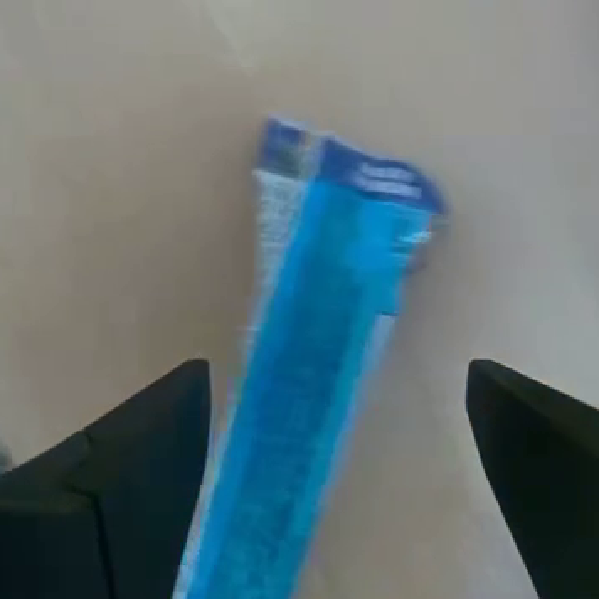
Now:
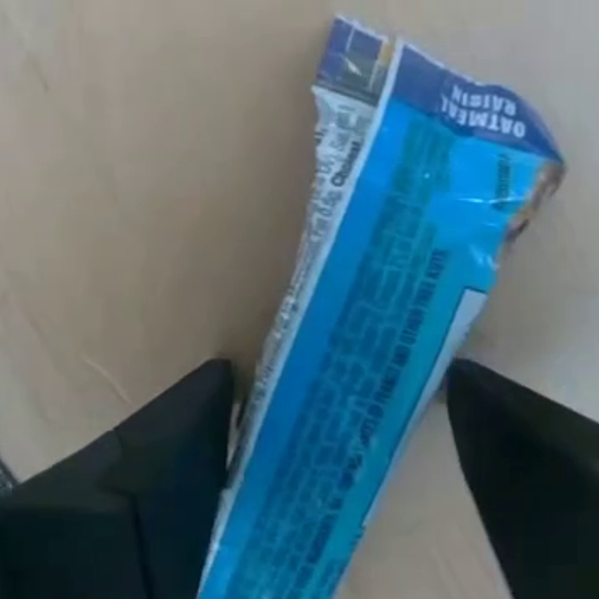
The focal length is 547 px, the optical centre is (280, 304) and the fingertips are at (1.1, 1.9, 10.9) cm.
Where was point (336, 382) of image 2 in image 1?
[287, 389]
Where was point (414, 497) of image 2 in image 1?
[362, 478]
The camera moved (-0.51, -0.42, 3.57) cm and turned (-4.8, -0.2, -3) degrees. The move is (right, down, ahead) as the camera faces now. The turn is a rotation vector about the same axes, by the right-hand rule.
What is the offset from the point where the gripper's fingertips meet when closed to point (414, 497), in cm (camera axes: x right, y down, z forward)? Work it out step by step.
Same point in image 1: (362, 478)
Lens distortion: small
With the camera's turn undone = (362, 478) rotated by (4.8, 0.2, 3) degrees = (354, 433)
Parallax in y = 433 - 497 = -64 px
Pixels from centre = 433 - 304 = 129 px
Depth = (focal length * move down - pixels from centre * move ahead) / parallax = (547 * (-0.42) - 129 * 3.57) / (-64) = (-229.74 - 460.53) / (-64) = -690.27 / (-64) = 10.8 cm
Right of the camera = (x - centre x) * depth / focal length = (414 - 280) * 10.8 / 547 = 2.6 cm
Down from the camera = (y - centre y) * depth / focal length = (497 - 304) * 10.8 / 547 = 3.8 cm
From the fingertips = (right, down, depth) - fingertips = (2.6, 3.8, 10.8) - (1.1, 1.9, 10.9) = (1.5, 1.9, -0.1) cm
Between the fingers? no
